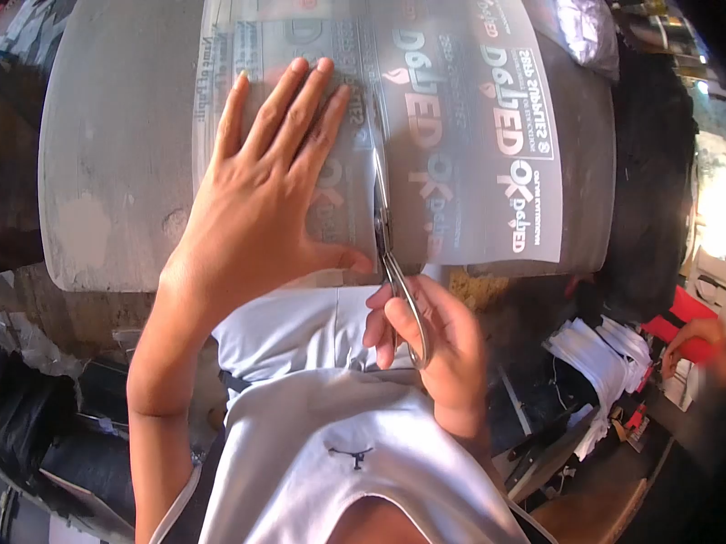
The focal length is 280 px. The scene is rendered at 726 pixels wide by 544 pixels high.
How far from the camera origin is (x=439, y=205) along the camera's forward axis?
0.23 metres

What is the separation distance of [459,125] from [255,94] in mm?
179

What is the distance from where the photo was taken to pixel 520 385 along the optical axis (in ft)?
5.25

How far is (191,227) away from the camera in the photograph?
0.520 ft

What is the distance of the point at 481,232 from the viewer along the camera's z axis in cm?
25.5

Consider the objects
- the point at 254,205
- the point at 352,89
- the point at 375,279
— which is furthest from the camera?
the point at 375,279

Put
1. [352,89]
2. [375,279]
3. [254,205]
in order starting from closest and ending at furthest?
[254,205] → [352,89] → [375,279]

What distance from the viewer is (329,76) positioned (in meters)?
0.18

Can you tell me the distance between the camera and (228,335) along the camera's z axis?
0.40 m

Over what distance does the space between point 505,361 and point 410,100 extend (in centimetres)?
173.6

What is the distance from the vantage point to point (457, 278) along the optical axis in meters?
1.30

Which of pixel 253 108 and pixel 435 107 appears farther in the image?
pixel 435 107

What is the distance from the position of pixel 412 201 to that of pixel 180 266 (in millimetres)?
187

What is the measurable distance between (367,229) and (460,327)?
11.3 centimetres

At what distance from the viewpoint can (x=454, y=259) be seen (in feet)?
0.86

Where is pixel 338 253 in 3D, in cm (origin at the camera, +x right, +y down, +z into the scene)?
(-1.9, -1.4, 22.3)

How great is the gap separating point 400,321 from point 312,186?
11.8 centimetres

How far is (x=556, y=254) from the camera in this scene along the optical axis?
0.24 meters

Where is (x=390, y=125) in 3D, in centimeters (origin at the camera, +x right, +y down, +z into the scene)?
(2.5, -11.8, 20.6)

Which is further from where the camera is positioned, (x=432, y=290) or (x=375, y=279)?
(x=375, y=279)

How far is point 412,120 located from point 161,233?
0.758 feet

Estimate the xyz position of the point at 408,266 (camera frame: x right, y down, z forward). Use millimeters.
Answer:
(44, -6, 274)
